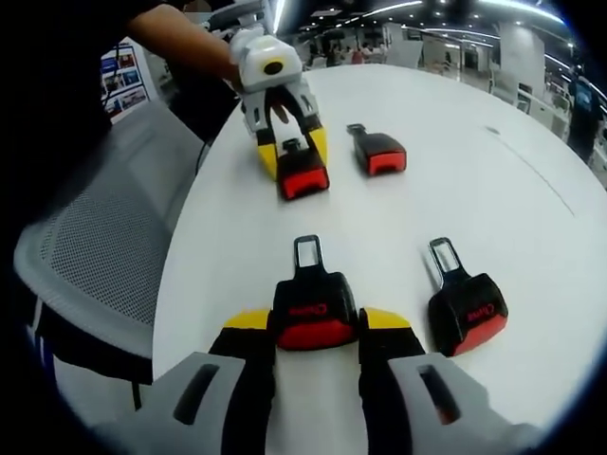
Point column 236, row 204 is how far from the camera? Approximately 235 millimeters
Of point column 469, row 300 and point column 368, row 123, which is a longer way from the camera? Point column 368, row 123
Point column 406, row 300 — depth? Approximately 121 millimeters
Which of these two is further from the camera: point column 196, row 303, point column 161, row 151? Point column 161, row 151
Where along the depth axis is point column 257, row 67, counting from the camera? Approximately 164 millimeters
